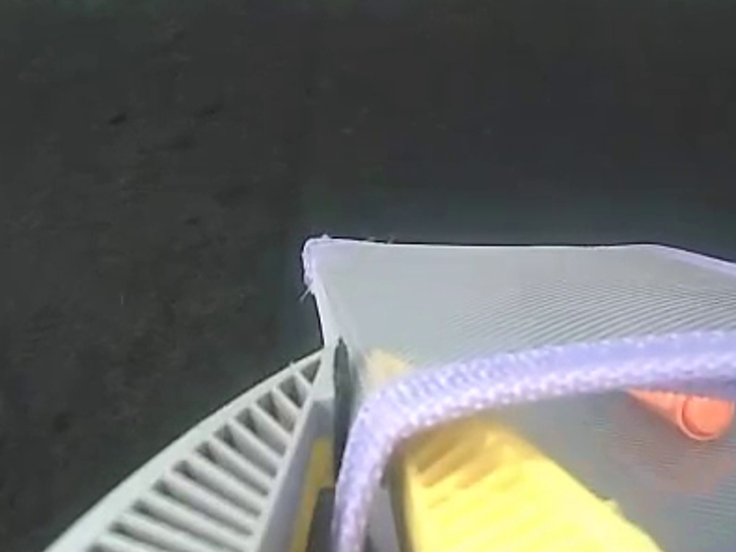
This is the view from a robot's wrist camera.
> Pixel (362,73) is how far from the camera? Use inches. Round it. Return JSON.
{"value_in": 15}
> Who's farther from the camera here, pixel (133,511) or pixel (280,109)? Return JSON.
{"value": "pixel (280,109)"}
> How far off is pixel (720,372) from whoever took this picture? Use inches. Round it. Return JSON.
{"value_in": 4}
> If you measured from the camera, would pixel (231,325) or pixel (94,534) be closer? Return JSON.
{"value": "pixel (94,534)"}
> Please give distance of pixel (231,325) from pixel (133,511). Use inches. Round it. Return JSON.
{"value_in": 9}
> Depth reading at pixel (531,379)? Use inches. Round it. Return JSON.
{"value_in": 4}
